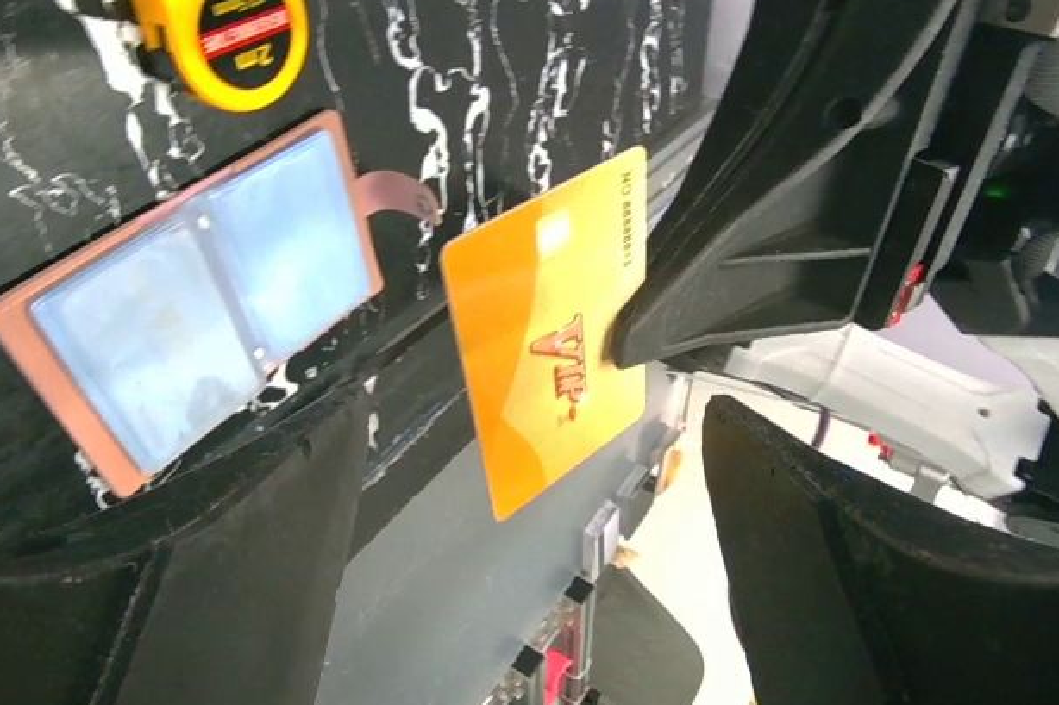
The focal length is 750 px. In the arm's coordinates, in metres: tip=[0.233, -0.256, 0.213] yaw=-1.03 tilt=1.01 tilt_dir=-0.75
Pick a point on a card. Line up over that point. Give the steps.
Card: pixel (547, 268)
Spot straight below the gripper: (17, 163)
Error right in the image ≈ 0.020 m
Error up in the image ≈ 0.017 m (measured parallel to the ground, though from here the point appears below the landing spot)
Image right, in the arm's axes = (cos(yaw), sin(yaw)) = (cos(-1.03), sin(-1.03)) = (0.515, -0.857)
Image up, in the arm's axes = (-sin(yaw), cos(yaw)) = (0.857, 0.515)
Move = error right · image right + error up · image up = 0.020 · (0.515, -0.857) + 0.017 · (0.857, 0.515) = (0.025, -0.008) m
Goal = tip + move = (0.233, -0.256) + (0.025, -0.008) = (0.258, -0.264) m
Length of the move = √(0.025² + (-0.008)²) = 0.026 m
Lined up before the move (within 0.02 m)? 0.026 ≥ 0.02, so no
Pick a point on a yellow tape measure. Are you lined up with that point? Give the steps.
Yellow tape measure: pixel (218, 2)
Spot straight below the gripper: (17, 163)
Error right in the image ≈ 0.070 m
Error up in the image ≈ 0.036 m
Image right, in the arm's axes = (cos(yaw), sin(yaw)) = (cos(-1.03), sin(-1.03)) = (0.515, -0.857)
Image up, in the arm's axes = (-sin(yaw), cos(yaw)) = (0.857, 0.515)
Move = error right · image right + error up · image up = 0.070 · (0.515, -0.857) + 0.036 · (0.857, 0.515) = (0.067, -0.041) m
Goal = tip + move = (0.233, -0.256) + (0.067, -0.041) = (0.300, -0.297) m
Length of the move = √(0.067² + (-0.041)²) = 0.079 m
Lined up (within 0.02 m)? 0.079 ≥ 0.02, so no
